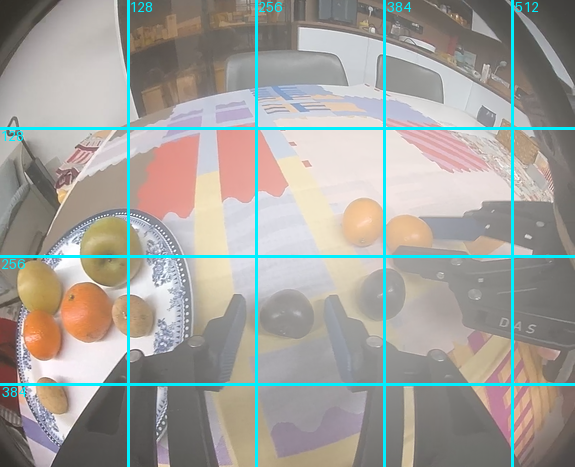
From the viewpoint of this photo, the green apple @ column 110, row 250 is 4.2 inches away.
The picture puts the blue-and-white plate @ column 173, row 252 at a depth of 5.3 inches.
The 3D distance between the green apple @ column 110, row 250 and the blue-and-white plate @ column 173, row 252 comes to 1.7 inches.
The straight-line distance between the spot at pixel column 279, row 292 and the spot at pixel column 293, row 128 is 9.8 inches.
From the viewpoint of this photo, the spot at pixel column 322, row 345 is 4.4 inches away.
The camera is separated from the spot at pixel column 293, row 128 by 10.9 inches.
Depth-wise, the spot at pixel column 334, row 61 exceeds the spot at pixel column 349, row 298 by 14.2 inches.
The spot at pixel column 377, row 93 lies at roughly 18.7 inches from the camera.
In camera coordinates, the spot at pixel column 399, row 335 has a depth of 4.5 inches.
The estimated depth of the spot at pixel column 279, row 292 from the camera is 4.4 inches.
